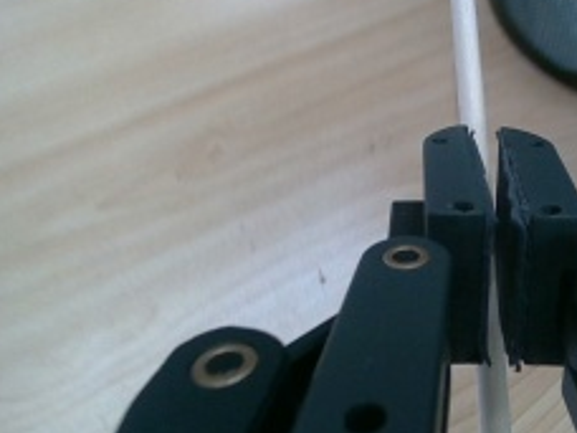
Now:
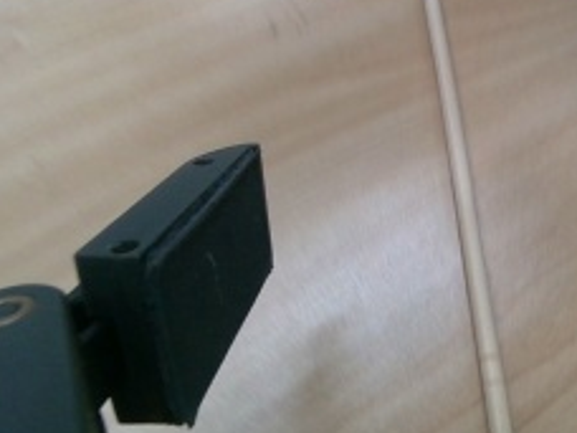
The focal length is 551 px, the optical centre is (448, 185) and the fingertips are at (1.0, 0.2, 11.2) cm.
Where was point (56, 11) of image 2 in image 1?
[242, 127]
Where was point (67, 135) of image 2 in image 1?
[256, 210]
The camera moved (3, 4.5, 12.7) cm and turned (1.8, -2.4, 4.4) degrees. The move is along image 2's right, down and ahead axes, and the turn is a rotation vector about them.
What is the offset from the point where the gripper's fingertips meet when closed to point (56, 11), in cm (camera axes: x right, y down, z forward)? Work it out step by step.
Same point in image 1: (242, 127)
Lens distortion: small
Without the rotation = (242, 127) rotated by (-1.8, 2.4, -4.4) degrees = (265, 160)
Shift in x = 265 − 56 = 209 px
Pixels from centre = 265 − 448 = -183 px
Depth = (focal length × move right − pixels from centre × move ahead) ÷ shift = (551 × 3 − (-183) × 12.7) ÷ 209 = (1653 − (-2324.1)) ÷ 209 = 3977.1 ÷ 209 = 19.0 cm
Right of the camera ≈ -13.7 cm
Down from the camera ≈ -6.1 cm
From the fingertips = (right, down, depth) − fingertips = (-13.7, -6.1, 19.0) − (1.0, 0.2, 11.2) = (-14.7, -6.3, 7.8) cm
Between the fingers? no
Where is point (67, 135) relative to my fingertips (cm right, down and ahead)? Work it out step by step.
Same point in image 1: (256, 210)
Lens distortion: small
Without the rotation = (256, 210) rotated by (-1.8, 2.4, -4.4) degrees = (284, 241)
Shift in x = 284 − 67 = 217 px
Pixels from centre = 284 − 448 = -164 px
Depth = (focal length × move right − pixels from centre × move ahead) ÷ shift = (551 × 3 − (-164) × 12.7) ÷ 217 = (1653 − (-2082.8)) ÷ 217 = 3735.8 ÷ 217 = 17.2 cm
Right of the camera = (x − centre x) × depth ÷ focal length = (67 − 448) × 17.2 ÷ 551 = -11.9 cm
Down from the camera = (y − centre y) × depth ÷ focal length = (135 − 185) × 17.2 ÷ 551 = -1.6 cm
From the fingertips = (right, down, depth) − fingertips = (-11.9, -1.6, 17.2) − (1.0, 0.2, 11.2) = (-12.9, -1.8, 6.0) cm
Between the fingers? no
